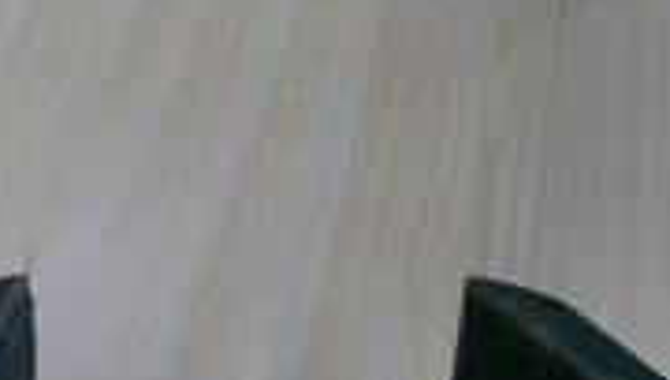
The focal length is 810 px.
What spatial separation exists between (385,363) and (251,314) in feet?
0.111

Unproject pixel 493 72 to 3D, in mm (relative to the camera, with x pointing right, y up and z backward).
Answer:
(46, 35, -269)

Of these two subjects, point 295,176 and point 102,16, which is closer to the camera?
point 295,176

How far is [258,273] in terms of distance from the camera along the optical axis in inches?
8.10

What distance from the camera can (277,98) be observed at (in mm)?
252

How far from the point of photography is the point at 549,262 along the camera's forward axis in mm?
218

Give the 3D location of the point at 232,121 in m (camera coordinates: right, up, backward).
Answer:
(-0.031, 0.020, -0.244)

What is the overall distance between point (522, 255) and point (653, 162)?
0.054m

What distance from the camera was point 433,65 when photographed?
26.9 cm

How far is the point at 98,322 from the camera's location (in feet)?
0.624

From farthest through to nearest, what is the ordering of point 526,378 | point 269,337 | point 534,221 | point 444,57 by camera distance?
1. point 444,57
2. point 534,221
3. point 269,337
4. point 526,378

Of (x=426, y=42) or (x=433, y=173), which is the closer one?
(x=433, y=173)

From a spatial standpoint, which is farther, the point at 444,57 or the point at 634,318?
the point at 444,57

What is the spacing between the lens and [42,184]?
0.720ft

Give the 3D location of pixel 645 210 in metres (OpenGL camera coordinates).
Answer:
(0.080, -0.006, -0.234)

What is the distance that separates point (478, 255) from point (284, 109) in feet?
0.239

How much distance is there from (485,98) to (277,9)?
0.251ft

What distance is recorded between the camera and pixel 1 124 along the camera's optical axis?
234mm

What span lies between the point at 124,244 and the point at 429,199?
0.083 m

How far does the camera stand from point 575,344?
88 millimetres

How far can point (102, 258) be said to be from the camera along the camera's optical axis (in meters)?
0.204

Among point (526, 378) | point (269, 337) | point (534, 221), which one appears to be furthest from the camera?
point (534, 221)

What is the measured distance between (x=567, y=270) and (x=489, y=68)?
0.078 meters
